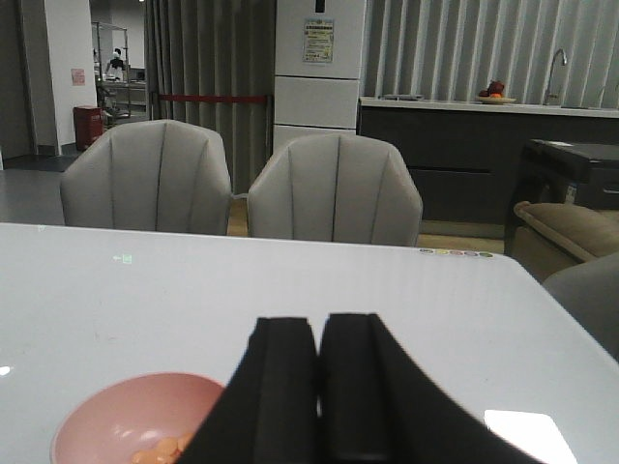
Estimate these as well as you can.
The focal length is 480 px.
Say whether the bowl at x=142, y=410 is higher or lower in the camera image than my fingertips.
The bowl at x=142, y=410 is lower in the camera image.
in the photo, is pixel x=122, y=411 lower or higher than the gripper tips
In the photo, pixel x=122, y=411 appears lower than the gripper tips.
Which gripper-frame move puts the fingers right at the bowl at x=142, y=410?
Go 14.0 cm to the left, 21.4 cm down and 21.7 cm forward.
